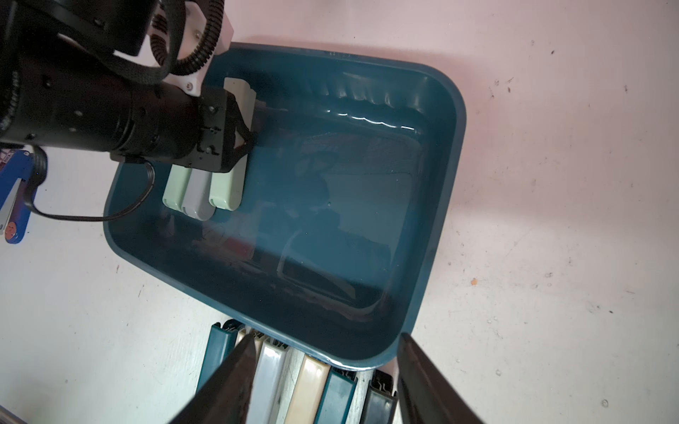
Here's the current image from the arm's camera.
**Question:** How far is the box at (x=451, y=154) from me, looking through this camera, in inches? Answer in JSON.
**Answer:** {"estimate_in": 7.4}

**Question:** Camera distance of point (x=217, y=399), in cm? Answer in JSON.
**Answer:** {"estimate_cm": 6.4}

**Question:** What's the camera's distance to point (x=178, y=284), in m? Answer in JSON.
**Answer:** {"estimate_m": 0.226}

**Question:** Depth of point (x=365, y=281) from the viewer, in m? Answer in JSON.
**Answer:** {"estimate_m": 0.258}

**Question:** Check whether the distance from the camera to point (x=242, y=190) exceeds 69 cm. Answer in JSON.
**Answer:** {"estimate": false}

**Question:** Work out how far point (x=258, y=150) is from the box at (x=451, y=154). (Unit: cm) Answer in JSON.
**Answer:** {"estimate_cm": 23.1}

